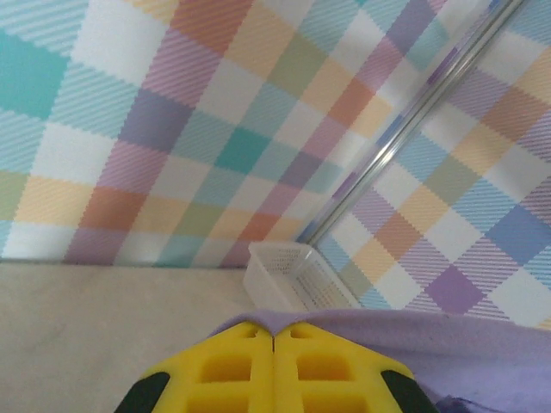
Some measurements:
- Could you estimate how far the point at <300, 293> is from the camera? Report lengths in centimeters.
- 91.3 cm.
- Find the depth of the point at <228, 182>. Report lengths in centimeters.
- 66.3 cm.
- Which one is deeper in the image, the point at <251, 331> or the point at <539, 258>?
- The point at <539, 258>.
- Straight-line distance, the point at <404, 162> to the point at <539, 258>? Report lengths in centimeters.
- 33.9 cm.
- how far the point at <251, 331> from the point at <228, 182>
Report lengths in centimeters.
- 59.2 cm.
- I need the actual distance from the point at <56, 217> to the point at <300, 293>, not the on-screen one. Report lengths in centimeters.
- 60.9 cm.
